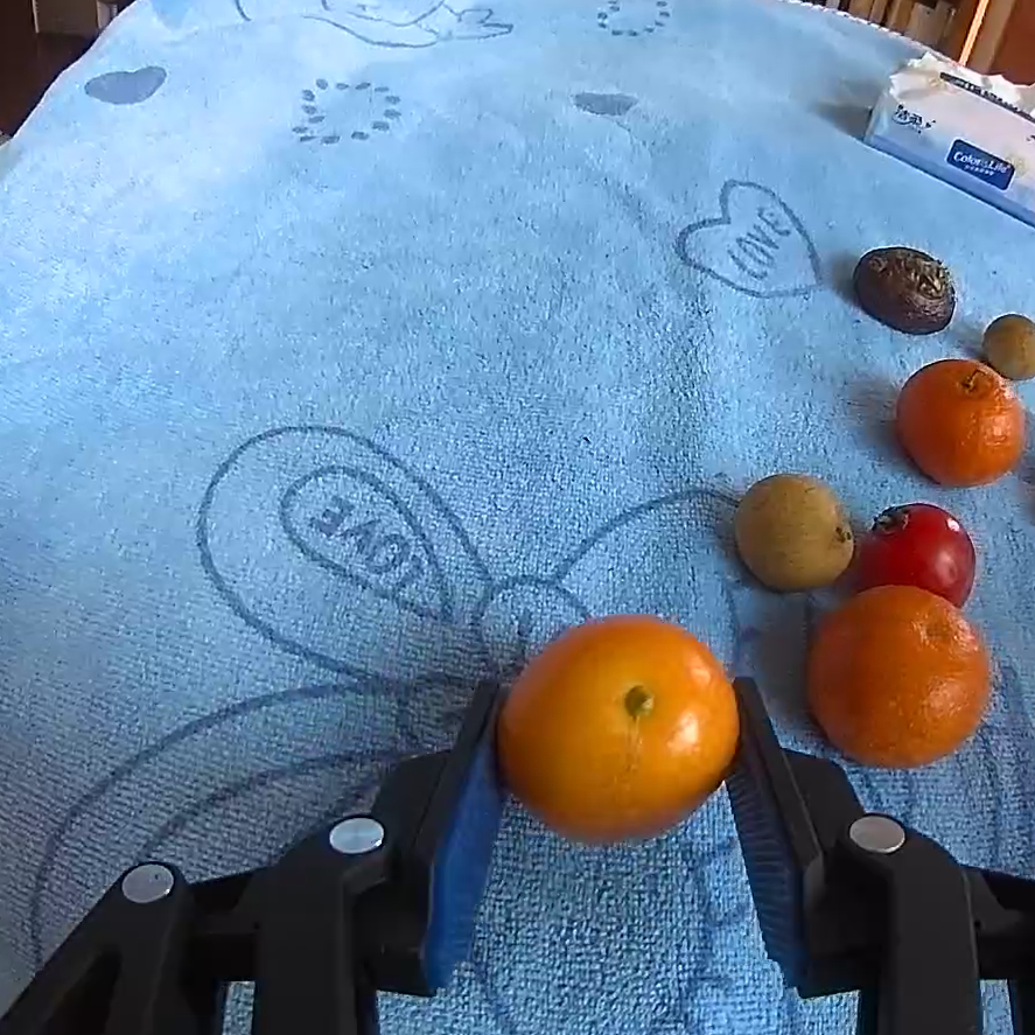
Input: Measuring distance in pixels from the image's bottom edge, which of the tissue pack or the orange at (620,727) is closer?
Output: the orange
Input: Is the list [the tissue pack, the orange at (620,727)] already sorted by image x from smallest to largest, with x growing rightward?
Output: no
Input: If the orange at (620,727) and the tissue pack swapped places, would the orange at (620,727) end up farther right in the picture?
Output: yes
Input: In a depth image where larger numbers mean farther from the camera, which would have the larger value, the tissue pack or the orange at (620,727)?
Output: the tissue pack
